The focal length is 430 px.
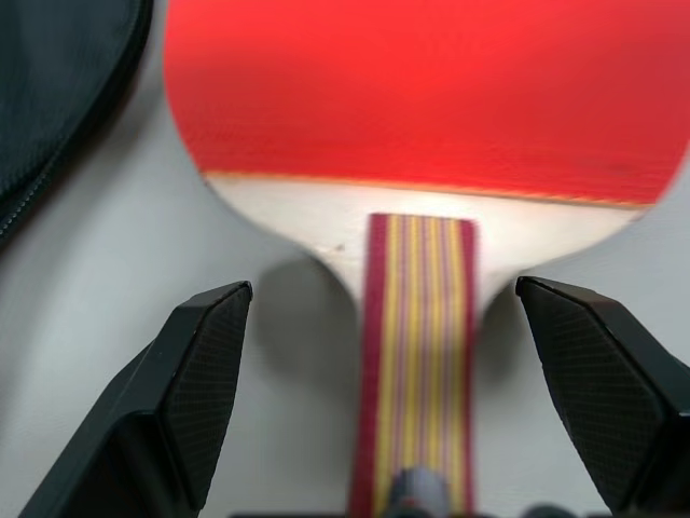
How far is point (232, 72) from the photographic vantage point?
0.105m

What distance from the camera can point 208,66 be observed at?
106 millimetres

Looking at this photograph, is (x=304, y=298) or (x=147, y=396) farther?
(x=304, y=298)

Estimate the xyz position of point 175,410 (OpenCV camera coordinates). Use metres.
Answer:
(-0.024, 0.022, 0.062)

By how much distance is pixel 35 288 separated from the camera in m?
0.116

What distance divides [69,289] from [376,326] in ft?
0.284

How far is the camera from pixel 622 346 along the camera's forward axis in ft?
0.223

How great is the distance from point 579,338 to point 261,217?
72 mm

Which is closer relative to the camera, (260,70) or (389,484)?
(389,484)

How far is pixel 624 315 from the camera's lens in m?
0.074

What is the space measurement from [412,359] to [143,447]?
0.048 metres

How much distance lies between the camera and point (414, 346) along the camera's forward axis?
0.275 ft

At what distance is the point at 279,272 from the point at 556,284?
2.62 inches

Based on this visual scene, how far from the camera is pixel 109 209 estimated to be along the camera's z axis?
4.79 inches

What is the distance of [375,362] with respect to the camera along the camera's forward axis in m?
0.085

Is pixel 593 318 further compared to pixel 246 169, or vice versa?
pixel 246 169

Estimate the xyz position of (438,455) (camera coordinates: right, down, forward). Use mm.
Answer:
(18, 37, 79)

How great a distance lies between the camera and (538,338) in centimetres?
9.2

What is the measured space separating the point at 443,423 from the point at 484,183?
54mm

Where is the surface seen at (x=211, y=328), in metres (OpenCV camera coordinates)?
(-0.023, 0.013, 0.077)

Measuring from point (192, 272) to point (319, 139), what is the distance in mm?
50
